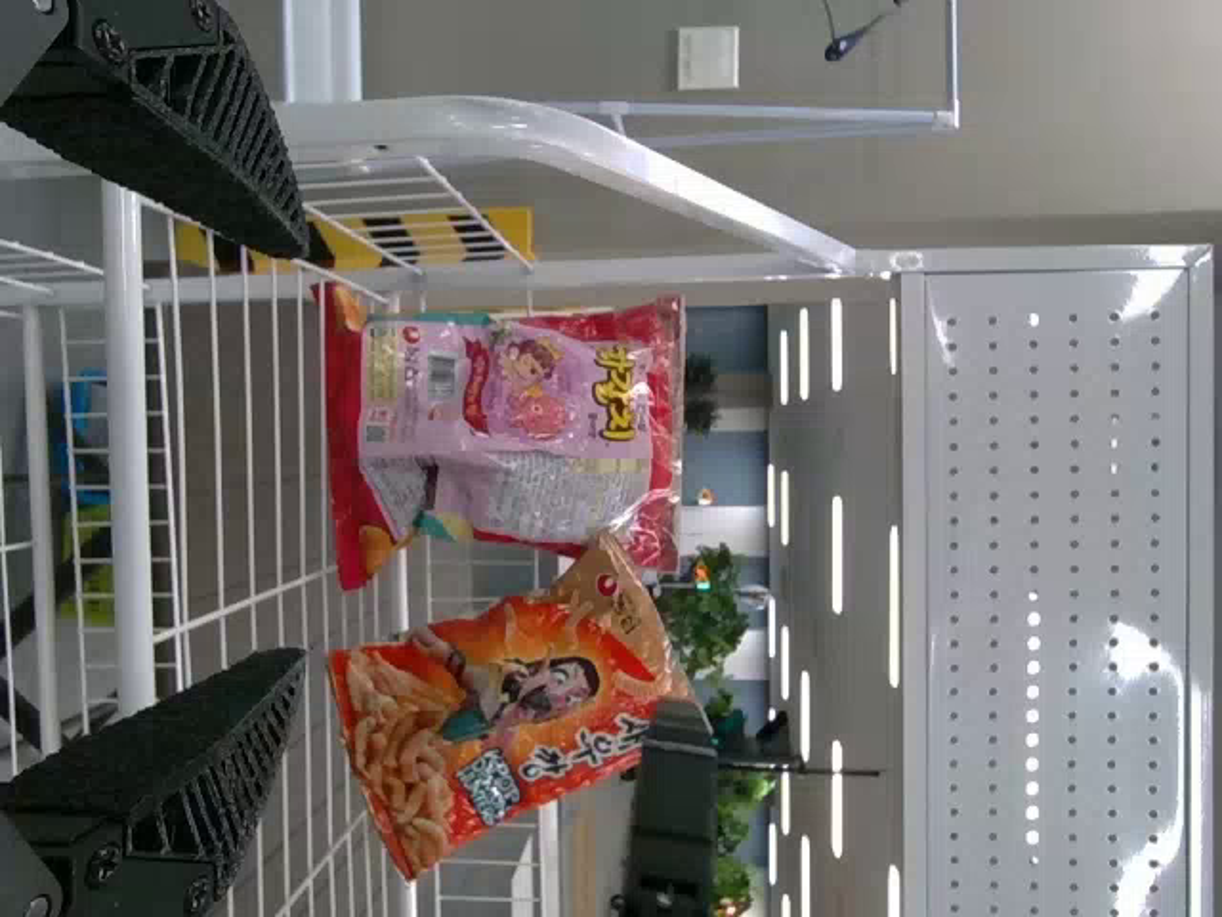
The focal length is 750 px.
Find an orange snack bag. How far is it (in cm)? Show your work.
Location: (493, 715)
Edge pixels: (356, 773), (665, 637)
Size in pixels = sqrt((665 - 356)**2 + (773 - 637)**2) = 338 px
Physical size ~ 20.4 cm
Distance = focal length * physical size / size in pixels = 750 * 20.4 / 338 = 45.3 cm
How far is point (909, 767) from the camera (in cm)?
49.0
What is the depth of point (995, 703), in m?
0.48
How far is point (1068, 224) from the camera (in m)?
1.43
